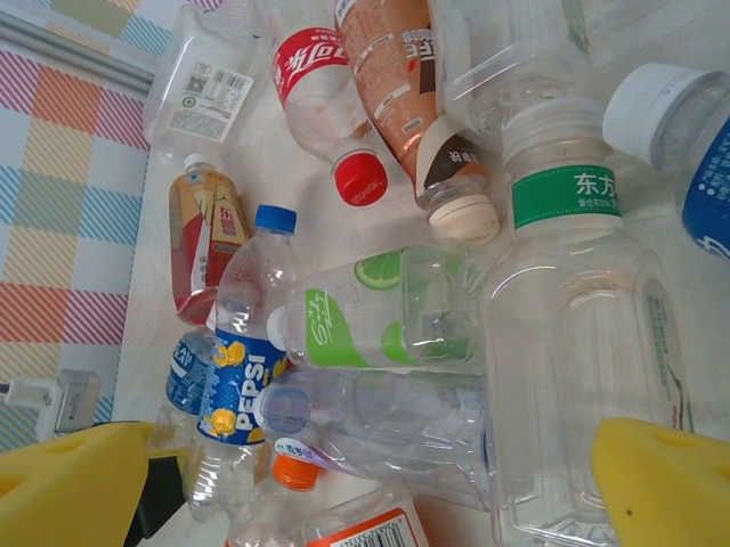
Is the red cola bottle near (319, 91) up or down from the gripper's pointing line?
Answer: Up
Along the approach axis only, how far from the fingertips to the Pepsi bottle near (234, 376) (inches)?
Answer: 6.6 in
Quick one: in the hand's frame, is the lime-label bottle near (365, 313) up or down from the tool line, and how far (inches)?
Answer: 1.5 in down
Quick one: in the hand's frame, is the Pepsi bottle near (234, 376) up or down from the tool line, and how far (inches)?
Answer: 4.7 in down
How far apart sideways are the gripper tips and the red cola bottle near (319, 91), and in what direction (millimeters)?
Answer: 28 mm left
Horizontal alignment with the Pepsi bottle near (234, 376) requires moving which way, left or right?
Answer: Left
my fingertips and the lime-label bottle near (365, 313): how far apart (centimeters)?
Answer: 11.9 cm
